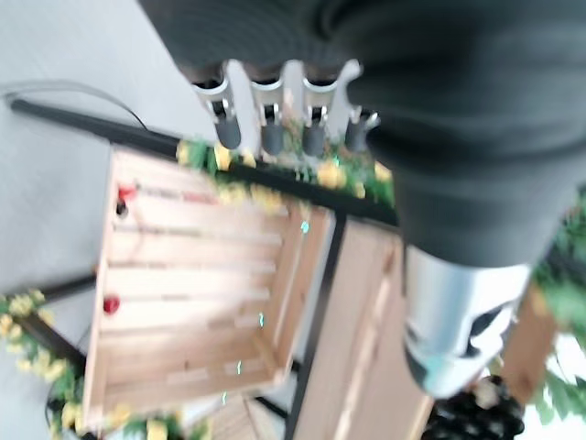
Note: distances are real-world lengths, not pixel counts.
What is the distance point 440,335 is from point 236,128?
147 mm

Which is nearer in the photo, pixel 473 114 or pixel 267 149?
pixel 473 114

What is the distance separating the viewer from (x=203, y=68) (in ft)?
0.29

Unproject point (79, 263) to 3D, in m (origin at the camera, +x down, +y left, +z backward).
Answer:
(0.077, 0.627, -0.819)

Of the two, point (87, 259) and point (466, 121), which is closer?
point (466, 121)

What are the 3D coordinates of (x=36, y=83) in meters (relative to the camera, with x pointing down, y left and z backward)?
(-0.338, 0.582, -0.629)

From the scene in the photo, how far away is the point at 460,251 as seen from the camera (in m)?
0.07

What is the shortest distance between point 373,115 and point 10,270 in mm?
941

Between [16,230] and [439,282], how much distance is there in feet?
3.06

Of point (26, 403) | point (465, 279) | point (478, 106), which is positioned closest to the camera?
point (478, 106)

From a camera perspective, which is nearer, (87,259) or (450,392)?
(450,392)

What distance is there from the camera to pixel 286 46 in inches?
2.65

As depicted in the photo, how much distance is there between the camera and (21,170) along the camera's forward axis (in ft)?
2.13

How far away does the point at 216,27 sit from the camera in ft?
0.23

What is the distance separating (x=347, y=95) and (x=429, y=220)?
3.5 cm

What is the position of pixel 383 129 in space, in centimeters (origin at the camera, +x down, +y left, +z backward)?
(-2.4, -1.9, -6.5)

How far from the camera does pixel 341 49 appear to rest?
6.1 centimetres

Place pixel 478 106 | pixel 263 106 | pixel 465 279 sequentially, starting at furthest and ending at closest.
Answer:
pixel 263 106, pixel 465 279, pixel 478 106

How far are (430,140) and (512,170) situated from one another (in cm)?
1.5

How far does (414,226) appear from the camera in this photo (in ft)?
0.23

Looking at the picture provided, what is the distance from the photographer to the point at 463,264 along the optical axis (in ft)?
0.22

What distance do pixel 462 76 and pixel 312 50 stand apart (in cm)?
3.6

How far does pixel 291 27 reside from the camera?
62 millimetres
